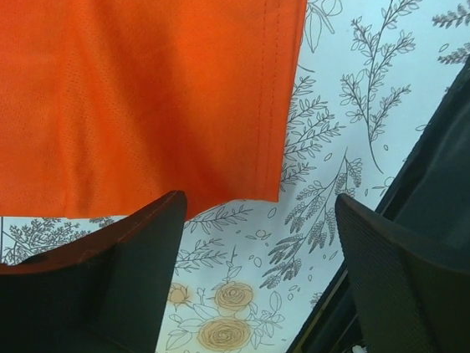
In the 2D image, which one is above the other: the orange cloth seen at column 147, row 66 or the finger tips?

The orange cloth seen at column 147, row 66 appears above the finger tips in the 2D image.

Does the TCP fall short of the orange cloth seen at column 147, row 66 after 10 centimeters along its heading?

nope

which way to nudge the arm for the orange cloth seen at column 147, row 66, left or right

The orange cloth seen at column 147, row 66? left.

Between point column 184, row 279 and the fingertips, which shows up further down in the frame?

Point column 184, row 279 is further down in the frame.

